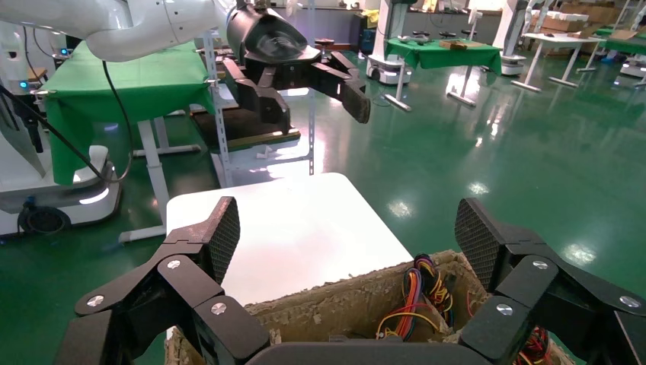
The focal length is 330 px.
1. What's the length of the vector from point (511,166) to point (438,157)?
a: 2.8 ft
b: 1.1 ft
c: 0.7 ft
d: 1.7 ft
d
2. What's the depth to point (438,157)?
a: 18.2 ft
b: 8.4 ft
b
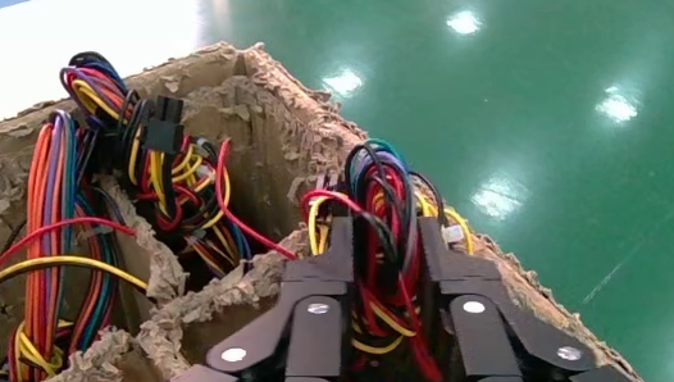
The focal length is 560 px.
3. What's the length of the vector from point (470,92) to point (391,45)?
a: 0.7 ft
b: 1.1 ft
c: 0.5 ft
b
4. What's the depth to point (595,100)?
a: 9.6 ft
b: 17.1 ft
c: 30.6 ft
d: 5.4 ft
d
